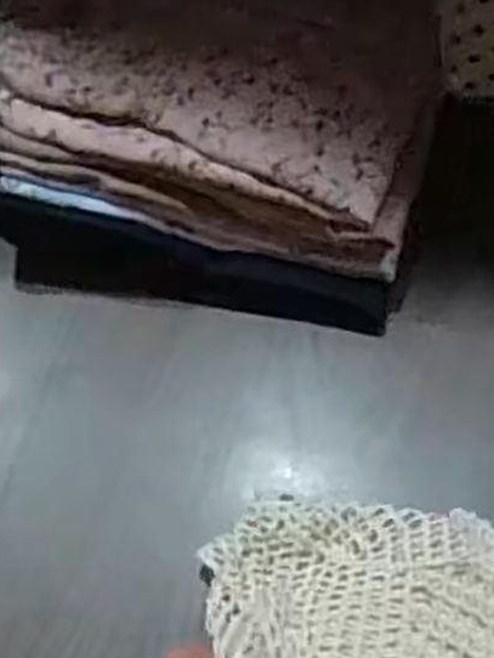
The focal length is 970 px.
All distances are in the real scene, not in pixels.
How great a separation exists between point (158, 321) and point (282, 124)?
168 millimetres

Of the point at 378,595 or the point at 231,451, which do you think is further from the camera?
the point at 231,451

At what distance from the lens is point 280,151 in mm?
664

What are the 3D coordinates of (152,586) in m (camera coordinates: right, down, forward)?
(-0.062, 0.168, 0.626)

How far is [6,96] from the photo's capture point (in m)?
0.683

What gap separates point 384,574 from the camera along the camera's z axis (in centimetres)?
58.0

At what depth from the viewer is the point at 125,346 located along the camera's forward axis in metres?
0.717

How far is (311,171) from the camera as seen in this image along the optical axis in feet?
2.165

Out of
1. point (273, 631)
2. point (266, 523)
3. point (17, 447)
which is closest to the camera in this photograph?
point (273, 631)

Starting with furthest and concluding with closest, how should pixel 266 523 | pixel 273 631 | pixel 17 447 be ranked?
pixel 17 447 → pixel 266 523 → pixel 273 631

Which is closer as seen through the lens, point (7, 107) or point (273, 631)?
point (273, 631)

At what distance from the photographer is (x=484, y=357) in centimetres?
70.2

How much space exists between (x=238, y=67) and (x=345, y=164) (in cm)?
9.9

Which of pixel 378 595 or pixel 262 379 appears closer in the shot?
pixel 378 595

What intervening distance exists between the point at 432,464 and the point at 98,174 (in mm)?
303

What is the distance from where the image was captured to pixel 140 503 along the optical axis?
65.7cm

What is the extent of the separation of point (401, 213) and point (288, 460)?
18.9 cm

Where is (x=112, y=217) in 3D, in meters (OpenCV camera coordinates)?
(-0.094, -0.077, 0.695)

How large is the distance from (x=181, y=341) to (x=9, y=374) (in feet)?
0.417

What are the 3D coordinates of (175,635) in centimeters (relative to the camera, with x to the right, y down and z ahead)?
(-4.5, 19.4, 60.5)

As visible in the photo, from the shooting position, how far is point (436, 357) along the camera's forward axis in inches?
27.77

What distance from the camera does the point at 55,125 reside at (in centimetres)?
68.0

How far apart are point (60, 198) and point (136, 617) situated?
0.291m
